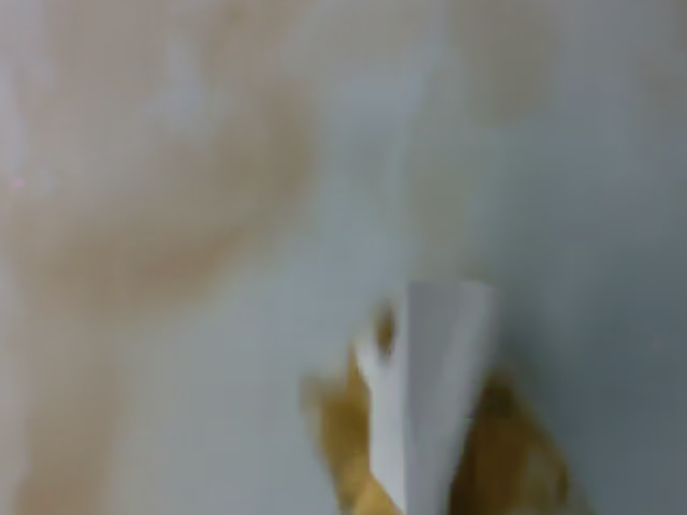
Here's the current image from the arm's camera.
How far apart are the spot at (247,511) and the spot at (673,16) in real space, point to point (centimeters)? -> 32 cm.
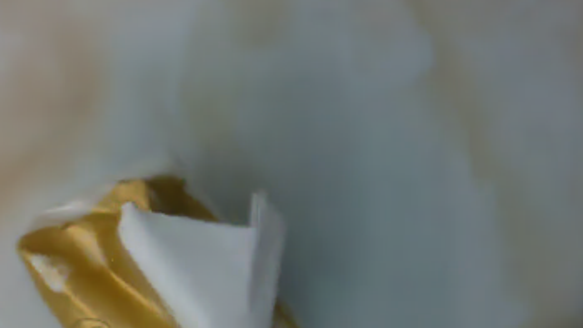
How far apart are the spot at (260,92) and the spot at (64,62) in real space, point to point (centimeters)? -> 12 cm.
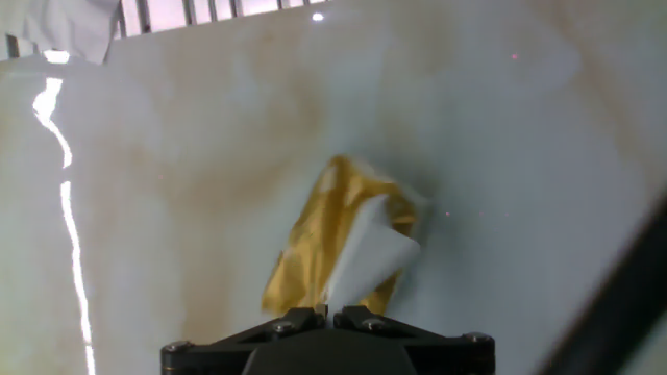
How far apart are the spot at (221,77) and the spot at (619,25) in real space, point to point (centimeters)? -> 34 cm.
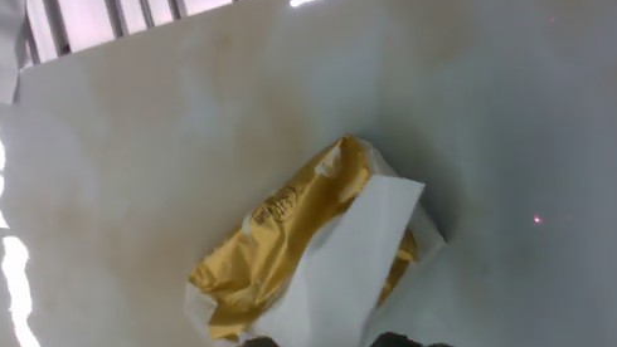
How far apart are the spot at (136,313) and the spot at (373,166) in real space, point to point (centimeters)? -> 18 cm.
